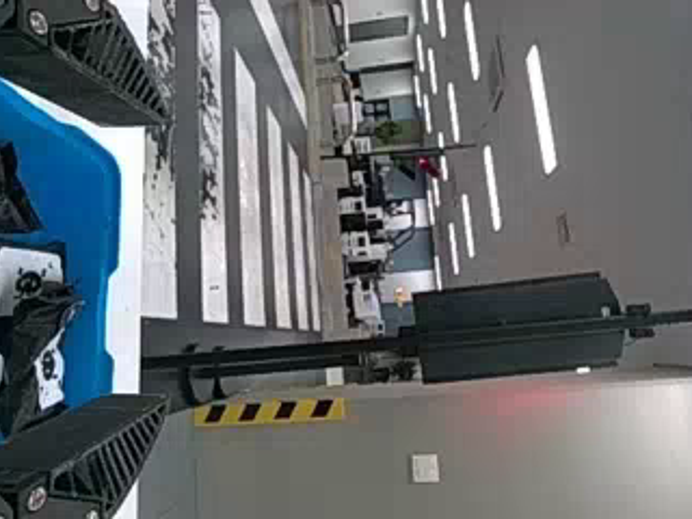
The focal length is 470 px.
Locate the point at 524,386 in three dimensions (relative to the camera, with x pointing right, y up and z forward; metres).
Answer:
(0.889, -0.631, 2.348)

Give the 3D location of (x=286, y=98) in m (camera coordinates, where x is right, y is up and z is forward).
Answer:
(-0.734, 1.988, 5.760)

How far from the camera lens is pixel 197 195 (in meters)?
2.782

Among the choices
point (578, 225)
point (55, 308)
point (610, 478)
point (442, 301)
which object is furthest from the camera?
point (578, 225)

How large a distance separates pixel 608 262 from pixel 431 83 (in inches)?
214.33

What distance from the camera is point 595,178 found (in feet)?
11.920

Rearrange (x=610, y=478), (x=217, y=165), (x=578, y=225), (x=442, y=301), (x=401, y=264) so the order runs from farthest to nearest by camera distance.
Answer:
1. (x=401, y=264)
2. (x=578, y=225)
3. (x=217, y=165)
4. (x=610, y=478)
5. (x=442, y=301)

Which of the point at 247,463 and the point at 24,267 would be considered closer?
the point at 24,267

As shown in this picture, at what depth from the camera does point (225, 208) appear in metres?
3.252

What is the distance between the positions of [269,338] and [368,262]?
618.3 cm

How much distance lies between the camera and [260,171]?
4.264m

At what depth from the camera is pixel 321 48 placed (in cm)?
801.1

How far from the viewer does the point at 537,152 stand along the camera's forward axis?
4.859m

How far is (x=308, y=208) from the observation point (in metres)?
6.574

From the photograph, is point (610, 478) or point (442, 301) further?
point (610, 478)

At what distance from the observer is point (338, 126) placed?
8279 mm

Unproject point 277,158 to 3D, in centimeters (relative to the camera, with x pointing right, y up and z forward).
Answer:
(-72.7, 107.3, 499.0)

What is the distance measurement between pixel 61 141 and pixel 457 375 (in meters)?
1.580

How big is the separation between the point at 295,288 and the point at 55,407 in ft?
16.114

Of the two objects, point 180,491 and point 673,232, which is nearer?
point 180,491

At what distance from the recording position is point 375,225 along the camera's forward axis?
9.834 metres

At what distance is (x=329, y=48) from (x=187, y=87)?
605.2 centimetres

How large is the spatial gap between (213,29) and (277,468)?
2.925 metres
